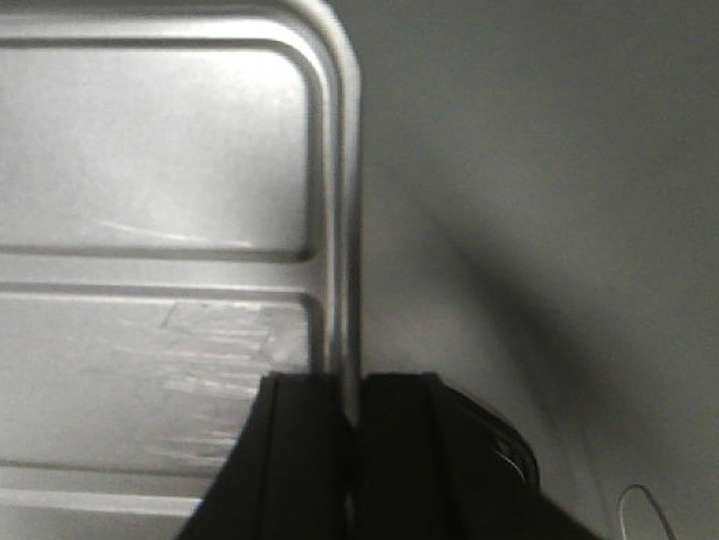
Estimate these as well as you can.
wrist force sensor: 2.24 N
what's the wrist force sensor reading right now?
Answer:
the wrist force sensor reads 2.24 N.
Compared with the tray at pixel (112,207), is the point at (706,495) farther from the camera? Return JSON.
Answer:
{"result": true}
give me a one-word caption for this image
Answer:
tray
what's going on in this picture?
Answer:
a dark gripper is positioned over the edge of a shiny, scuffed metal tray lying on a plain grey surface.
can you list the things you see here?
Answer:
there's a grey metal tray with raised ridges, dark gripper fingers, a thin curved wire-like thing and a plain grey surface.
